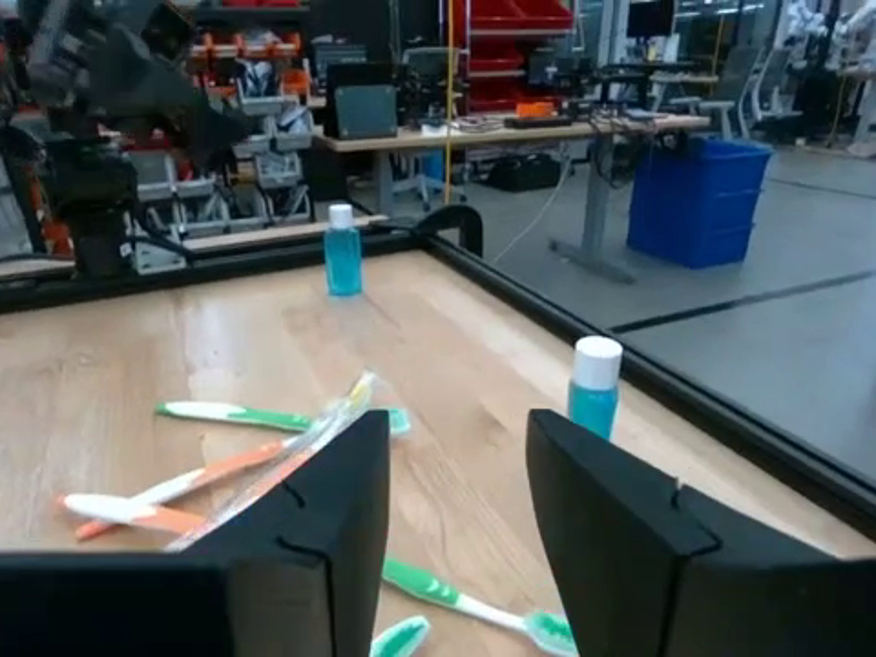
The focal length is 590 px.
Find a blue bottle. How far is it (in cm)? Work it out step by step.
Position in the image: (599, 349)
Edges: (570, 384), (617, 389)
Span in the image = √((617 − 570)² + (389 − 384)²) = 47 px
Real span ≈ 2.3 cm
Depth = focal length × real span ÷ span in the image = 590 × 2.3 ÷ 47 = 28.9 cm
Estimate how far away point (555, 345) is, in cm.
50.0
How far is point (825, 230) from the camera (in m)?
3.659
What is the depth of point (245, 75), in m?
2.065
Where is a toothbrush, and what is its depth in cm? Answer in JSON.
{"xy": [546, 628], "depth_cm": 24.6}
